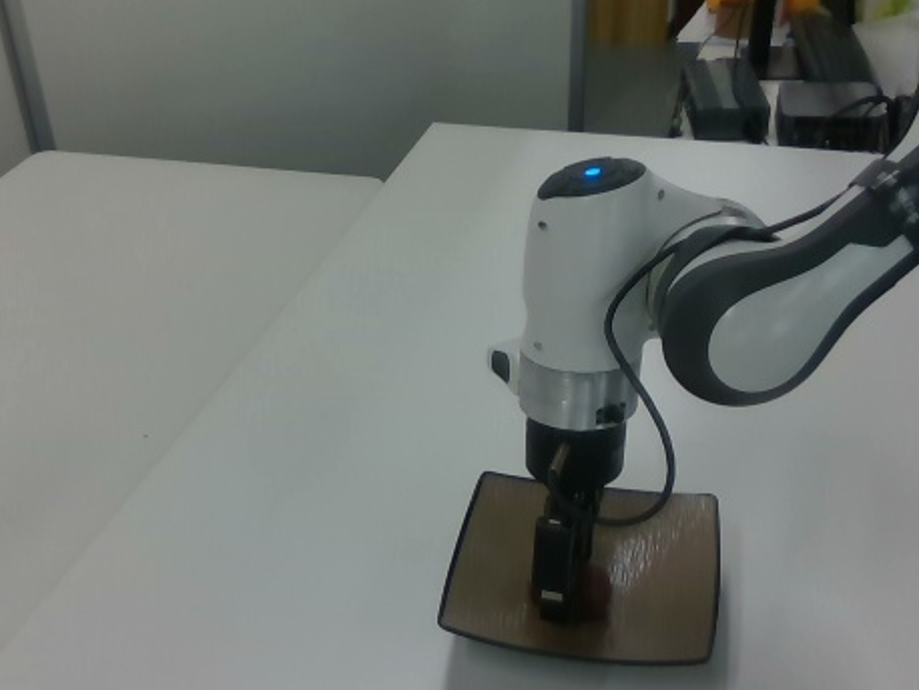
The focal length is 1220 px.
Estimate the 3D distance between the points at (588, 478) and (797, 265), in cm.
23.1
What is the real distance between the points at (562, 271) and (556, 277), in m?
0.006
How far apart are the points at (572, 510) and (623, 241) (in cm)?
21.2
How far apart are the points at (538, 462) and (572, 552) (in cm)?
7.7
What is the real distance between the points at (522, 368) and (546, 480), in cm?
8.8
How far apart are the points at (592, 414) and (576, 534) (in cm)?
11.5
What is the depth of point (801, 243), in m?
0.740
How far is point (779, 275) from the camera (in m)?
0.737
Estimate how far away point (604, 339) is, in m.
0.840
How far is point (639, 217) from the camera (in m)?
0.805
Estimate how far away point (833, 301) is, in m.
0.742
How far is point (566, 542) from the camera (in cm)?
89.1
